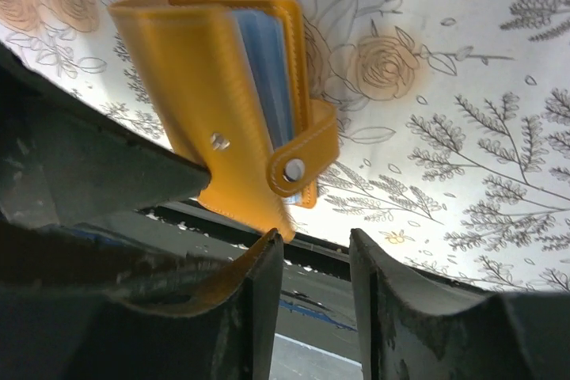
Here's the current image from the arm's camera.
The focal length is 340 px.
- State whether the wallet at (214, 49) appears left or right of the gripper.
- left
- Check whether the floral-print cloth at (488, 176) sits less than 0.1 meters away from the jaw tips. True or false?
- true
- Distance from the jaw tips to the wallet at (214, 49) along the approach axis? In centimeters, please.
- approximately 3 centimeters
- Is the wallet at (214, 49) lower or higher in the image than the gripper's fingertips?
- higher
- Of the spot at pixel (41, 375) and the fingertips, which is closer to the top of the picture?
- the fingertips
